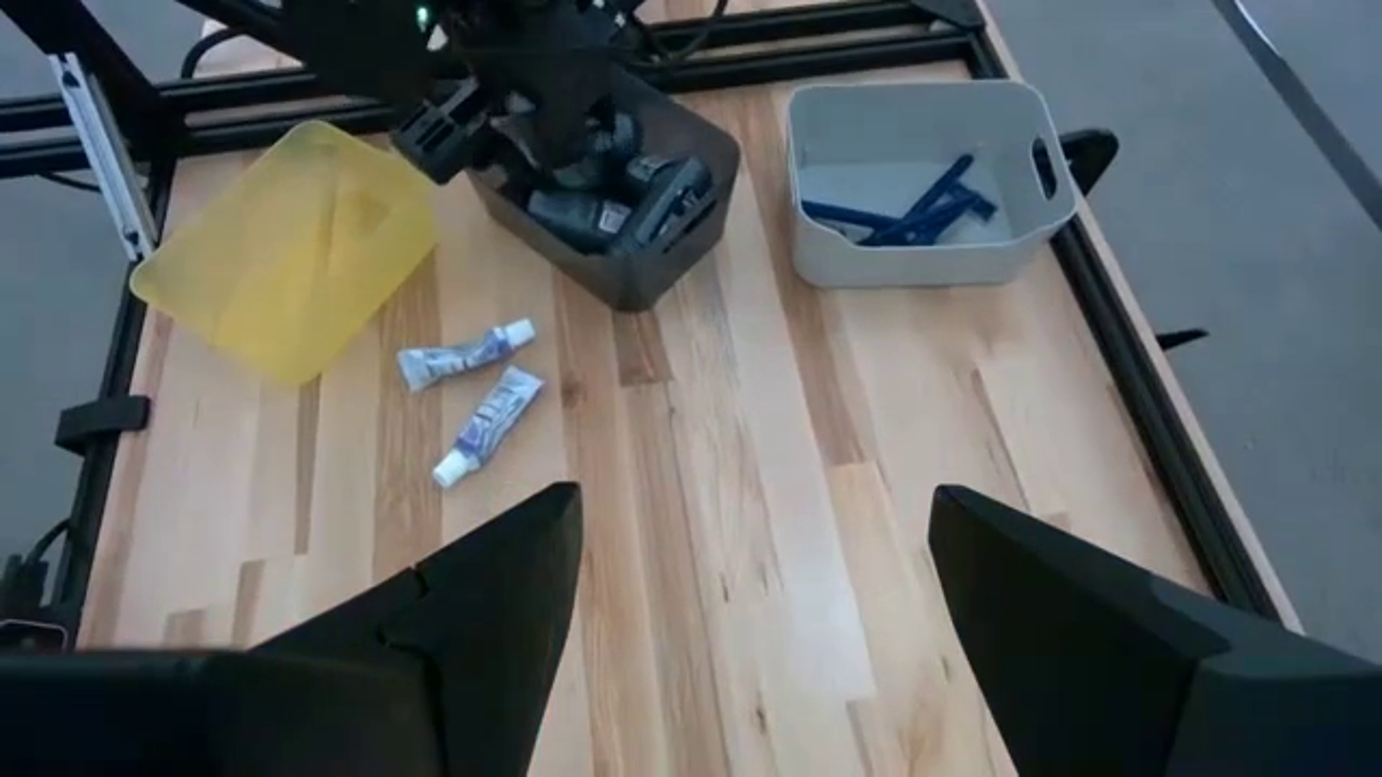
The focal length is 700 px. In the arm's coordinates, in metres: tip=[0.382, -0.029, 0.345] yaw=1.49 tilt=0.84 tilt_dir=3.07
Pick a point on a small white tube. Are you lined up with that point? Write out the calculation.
Small white tube: at (515, 389)
Spot straight below the gripper: (712, 696)
Offset right in the image: about -0.140 m
Offset up in the image: about 0.199 m
Image right, in the arm's axes = (cos(yaw), sin(yaw)) = (cos(1.49), sin(1.49)) = (0.081, 0.997)
Image up, in the arm's axes = (-sin(yaw), cos(yaw)) = (-0.997, 0.081)
Move = offset right * image right + offset up * image up = -0.140 * (0.081, 0.997) + 0.199 * (-0.997, 0.081) = (-0.210, -0.123) m
Goal = tip + move = (0.382, -0.029) + (-0.210, -0.123) = (0.172, -0.152) m
Length of the move = sqrt((-0.210)^2 + (-0.123)^2) = 0.243 m
Lined up (within 0.02 m)? 0.243 >= 0.02, so no
